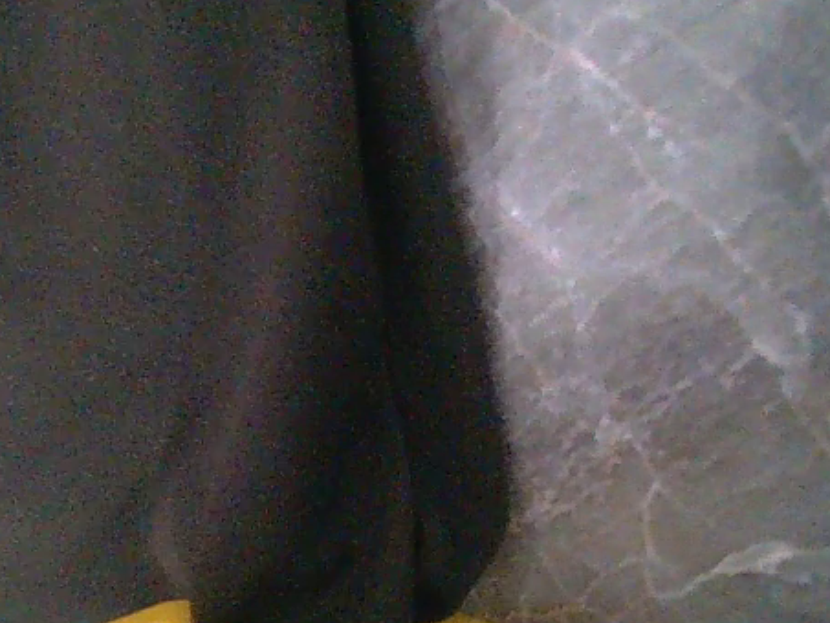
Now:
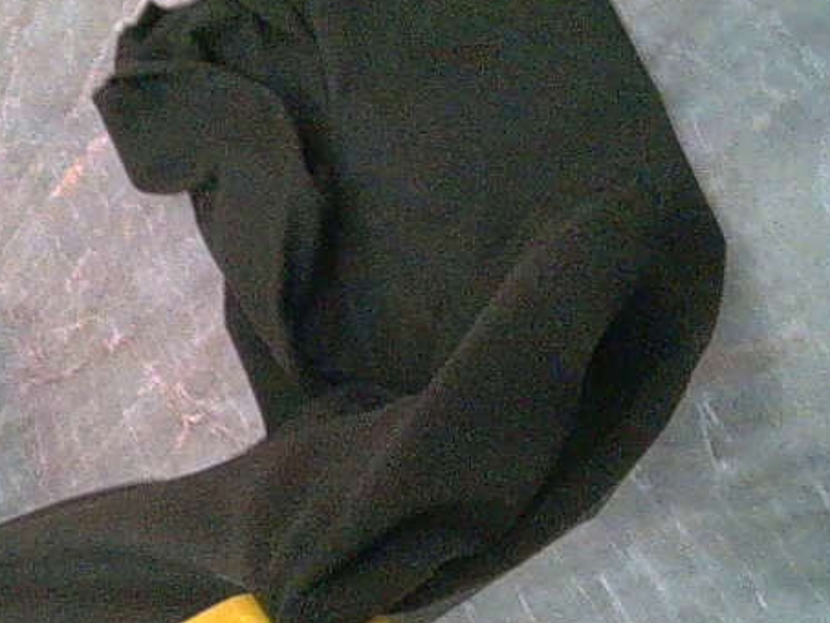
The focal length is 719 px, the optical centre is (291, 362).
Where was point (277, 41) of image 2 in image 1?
out of view
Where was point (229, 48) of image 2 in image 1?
out of view
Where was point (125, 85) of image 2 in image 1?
out of view
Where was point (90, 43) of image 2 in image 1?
out of view
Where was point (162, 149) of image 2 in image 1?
out of view
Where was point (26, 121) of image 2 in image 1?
out of view
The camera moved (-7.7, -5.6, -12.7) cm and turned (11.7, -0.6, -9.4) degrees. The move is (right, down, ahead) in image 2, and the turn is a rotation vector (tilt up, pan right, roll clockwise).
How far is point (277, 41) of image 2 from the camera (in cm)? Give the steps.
Same point in image 1: out of view, so can't triangulate
Depth ≈ 28.3 cm
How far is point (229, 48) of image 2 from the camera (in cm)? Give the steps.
Same point in image 1: out of view, so can't triangulate
Depth ≈ 29.5 cm
